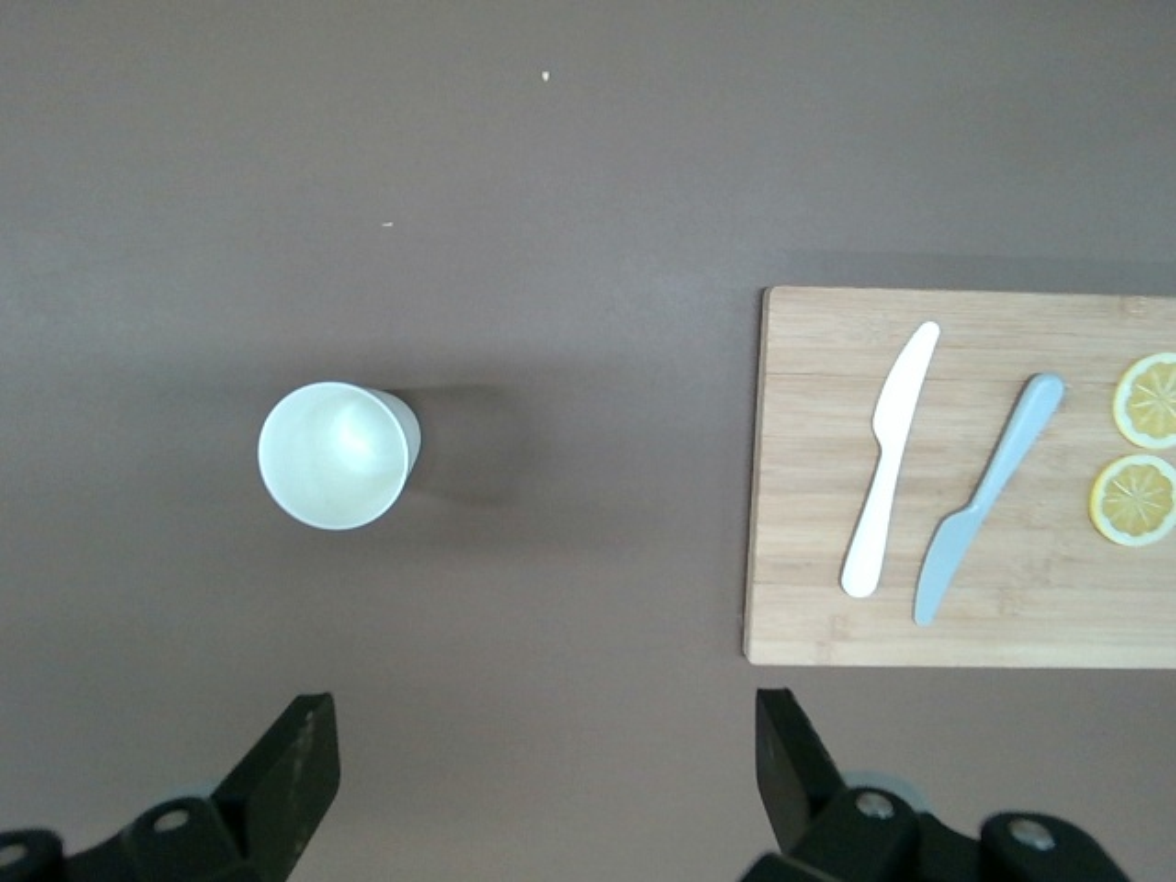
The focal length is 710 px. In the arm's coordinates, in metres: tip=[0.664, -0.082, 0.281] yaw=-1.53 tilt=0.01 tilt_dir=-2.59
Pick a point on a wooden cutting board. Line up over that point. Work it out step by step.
Wooden cutting board: at (956, 607)
Going straight down, the gripper lands at: (568, 482)
Offset right in the picture ≈ 0.247 m
Offset up in the picture ≈ -0.084 m
Picture right, in the arm's axes = (cos(yaw), sin(yaw)) = (cos(-1.53), sin(-1.53)) = (0.041, -0.999)
Picture up, in the arm's axes = (-sin(yaw), cos(yaw)) = (0.999, 0.041)
Move = offset right · picture right + offset up · picture up = 0.247 · (0.041, -0.999) + (-0.084) · (0.999, 0.041) = (-0.074, -0.250) m
Goal = tip + move = (0.664, -0.082) + (-0.074, -0.250) = (0.590, -0.332) m
Distance to move = √((-0.074)² + (-0.250)²) = 0.261 m
Lined up to begin with (within 0.02 m)? 0.261 ≥ 0.02, so no
